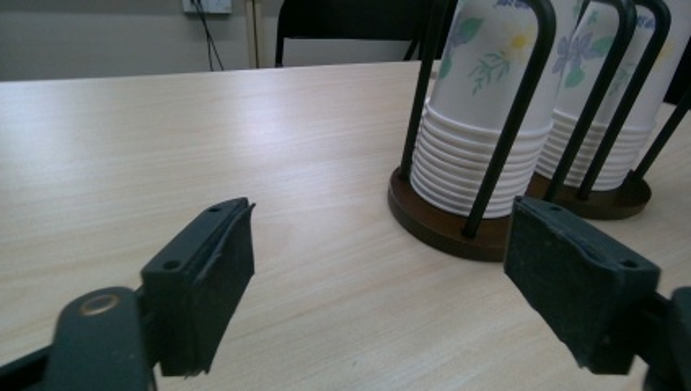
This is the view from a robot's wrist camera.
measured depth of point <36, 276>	16.8 centimetres
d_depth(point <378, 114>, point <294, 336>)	22.4 centimetres
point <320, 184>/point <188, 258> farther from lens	point <320, 184>
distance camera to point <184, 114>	34.0 centimetres
